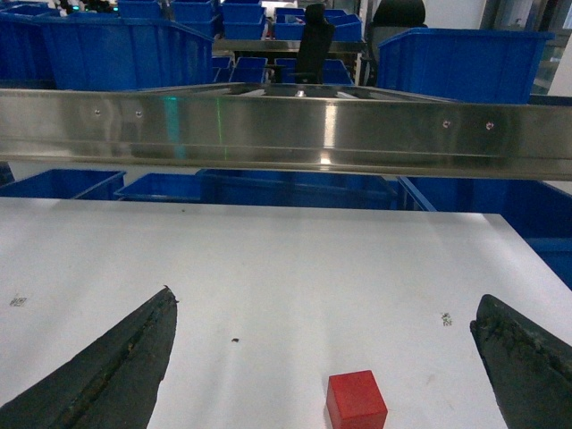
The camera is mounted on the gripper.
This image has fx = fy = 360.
Which object has the greater depth, the white table at <269, 269> or the magnetic block at <356, 399>?

white table

camera to the surface at <293, 222> distance pls
[cm] Just the number.

54.9

Does the surface at <417, 147> fall at a range of less than 31 cm from the camera? (yes/no)

no

The surface at <220, 201> vs the surface at <542, 264>: is the first one farther from the camera? (yes/no)

yes

please estimate depth for the surface at <419, 243>
[cm] Just the number.

50.7

